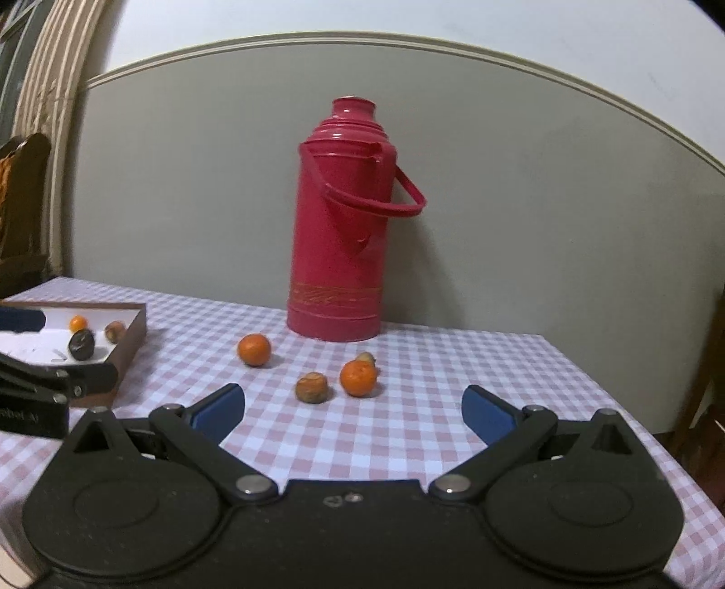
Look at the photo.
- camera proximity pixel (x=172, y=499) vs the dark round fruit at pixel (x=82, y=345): Pixel (x=172, y=499).
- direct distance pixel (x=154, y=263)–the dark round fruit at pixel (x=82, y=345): 0.39 m.
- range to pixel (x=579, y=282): 0.58 m.
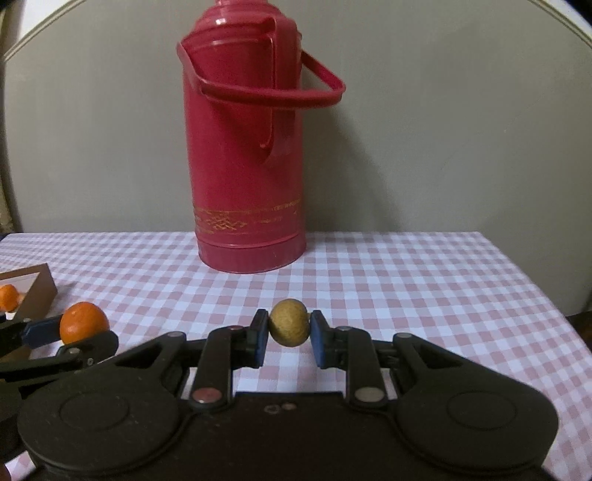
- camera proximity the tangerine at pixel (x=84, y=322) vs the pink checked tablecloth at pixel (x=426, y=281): The tangerine.
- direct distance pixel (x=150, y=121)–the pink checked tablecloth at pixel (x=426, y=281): 0.49 m.
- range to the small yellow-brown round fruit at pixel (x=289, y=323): 0.13 m.
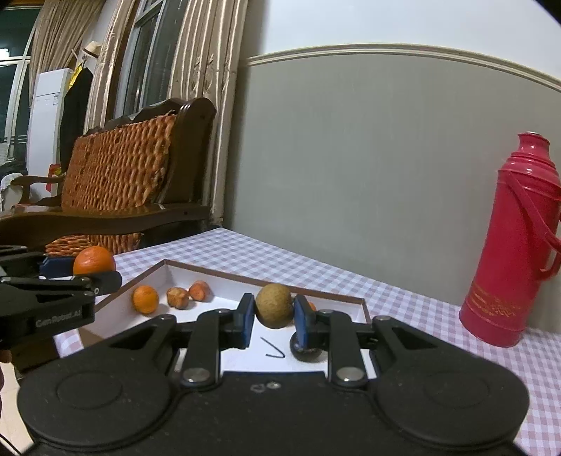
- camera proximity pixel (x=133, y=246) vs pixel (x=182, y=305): Pixel (x=182, y=305).
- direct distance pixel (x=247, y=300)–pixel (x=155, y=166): 0.70 m.
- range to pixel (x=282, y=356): 0.29 m.
